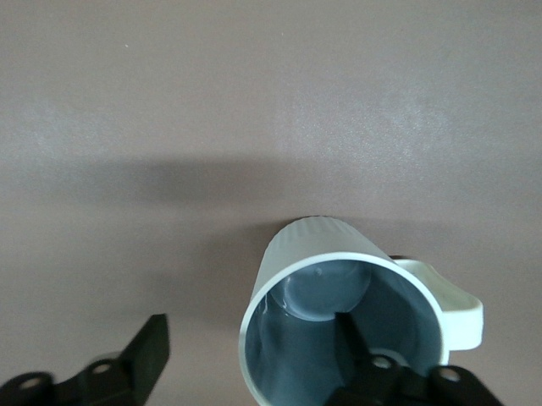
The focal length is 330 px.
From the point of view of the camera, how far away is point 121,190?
0.221m

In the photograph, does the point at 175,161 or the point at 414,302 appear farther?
the point at 175,161

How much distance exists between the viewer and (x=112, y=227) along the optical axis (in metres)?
0.225

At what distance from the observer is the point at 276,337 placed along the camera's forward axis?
0.191 m

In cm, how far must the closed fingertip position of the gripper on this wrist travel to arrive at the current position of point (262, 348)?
1.6

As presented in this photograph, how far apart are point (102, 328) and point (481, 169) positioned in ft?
0.926

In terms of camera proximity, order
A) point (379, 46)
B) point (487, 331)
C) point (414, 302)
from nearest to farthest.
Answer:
1. point (414, 302)
2. point (379, 46)
3. point (487, 331)

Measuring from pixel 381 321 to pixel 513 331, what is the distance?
0.110m

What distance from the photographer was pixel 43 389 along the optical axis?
0.098 metres

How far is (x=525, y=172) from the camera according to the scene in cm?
20.6

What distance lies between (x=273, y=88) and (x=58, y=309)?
21.9cm

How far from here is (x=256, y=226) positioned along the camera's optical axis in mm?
220

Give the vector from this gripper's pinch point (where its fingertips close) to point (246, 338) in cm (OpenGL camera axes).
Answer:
(0.0, 0.5, 3.2)

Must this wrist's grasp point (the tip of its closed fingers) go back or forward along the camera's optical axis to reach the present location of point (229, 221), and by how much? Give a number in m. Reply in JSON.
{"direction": "forward", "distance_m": 0.056}

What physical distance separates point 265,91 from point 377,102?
0.231ft

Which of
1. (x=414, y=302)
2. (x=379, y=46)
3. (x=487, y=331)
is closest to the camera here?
(x=414, y=302)

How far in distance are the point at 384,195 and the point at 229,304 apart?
0.128m

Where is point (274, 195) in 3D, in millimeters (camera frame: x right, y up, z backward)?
(1, 6, -216)

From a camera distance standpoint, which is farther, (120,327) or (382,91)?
(120,327)

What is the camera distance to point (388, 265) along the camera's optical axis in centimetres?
12.5

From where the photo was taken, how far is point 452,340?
141 millimetres

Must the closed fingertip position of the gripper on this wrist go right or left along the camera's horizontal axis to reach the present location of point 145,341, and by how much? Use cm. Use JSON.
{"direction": "left", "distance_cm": 3.9}

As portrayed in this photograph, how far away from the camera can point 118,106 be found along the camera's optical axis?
0.212 metres

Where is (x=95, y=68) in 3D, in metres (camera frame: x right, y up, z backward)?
(-0.115, 0.088, -0.209)

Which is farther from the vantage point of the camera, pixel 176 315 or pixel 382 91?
pixel 176 315

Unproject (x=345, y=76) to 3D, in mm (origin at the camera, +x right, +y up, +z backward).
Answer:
(45, 79, -203)

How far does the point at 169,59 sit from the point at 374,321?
0.205 meters
